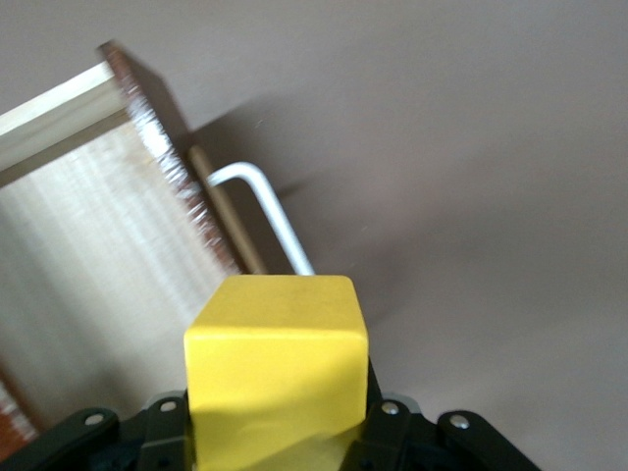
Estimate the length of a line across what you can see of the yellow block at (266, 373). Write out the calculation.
Actual size ~ 5.0 cm
Edges: (187, 373), (366, 373)
Size in the image = 366 - 187 = 179 px
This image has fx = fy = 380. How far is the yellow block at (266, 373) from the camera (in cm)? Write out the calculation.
Distance from the camera = focal length * actual size / size in the image = 380 * 5.0 / 179 = 10.6 cm
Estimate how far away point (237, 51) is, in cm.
36.8
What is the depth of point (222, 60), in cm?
37.0
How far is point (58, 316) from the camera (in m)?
0.293
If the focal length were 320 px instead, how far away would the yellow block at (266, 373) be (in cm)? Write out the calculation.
Distance from the camera = focal length * actual size / size in the image = 320 * 5.0 / 179 = 8.9 cm
